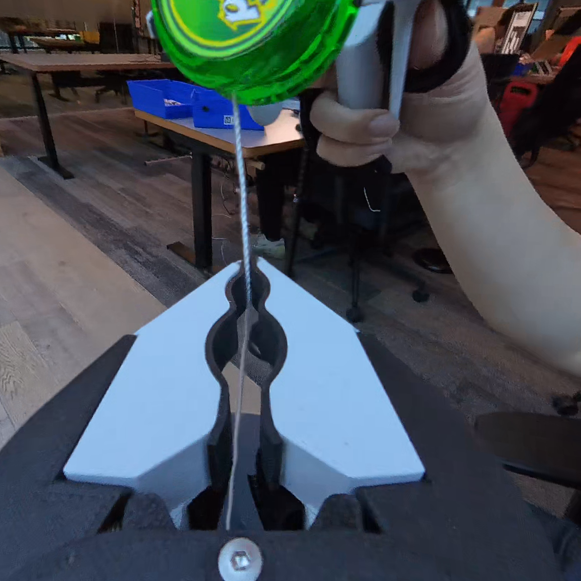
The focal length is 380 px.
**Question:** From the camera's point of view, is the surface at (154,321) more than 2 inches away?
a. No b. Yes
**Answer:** b

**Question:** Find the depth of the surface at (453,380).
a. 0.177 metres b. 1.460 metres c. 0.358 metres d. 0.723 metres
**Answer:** b

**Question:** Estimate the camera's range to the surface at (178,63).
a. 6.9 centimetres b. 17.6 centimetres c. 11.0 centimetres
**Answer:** c

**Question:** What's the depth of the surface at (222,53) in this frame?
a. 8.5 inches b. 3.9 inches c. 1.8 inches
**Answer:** b

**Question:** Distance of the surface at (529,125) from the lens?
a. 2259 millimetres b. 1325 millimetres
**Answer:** a

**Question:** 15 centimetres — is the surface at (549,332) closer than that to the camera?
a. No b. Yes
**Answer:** a

